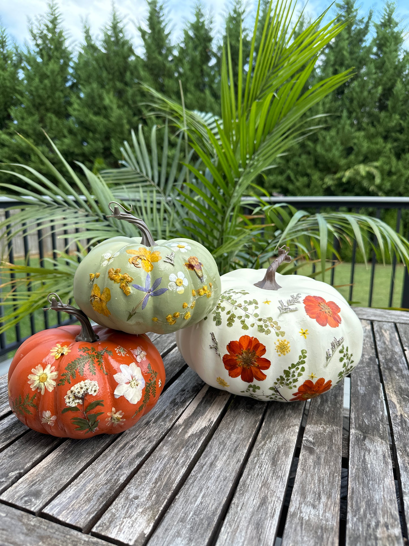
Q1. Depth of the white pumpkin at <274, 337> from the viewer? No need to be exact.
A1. 0.58 metres

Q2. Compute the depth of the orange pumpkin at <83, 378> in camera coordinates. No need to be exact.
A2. 0.50 metres

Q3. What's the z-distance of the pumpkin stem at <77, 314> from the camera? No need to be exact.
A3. 0.53 metres

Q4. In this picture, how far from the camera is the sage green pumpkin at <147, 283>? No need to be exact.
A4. 0.50 metres

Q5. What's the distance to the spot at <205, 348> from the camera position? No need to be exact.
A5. 0.61 metres

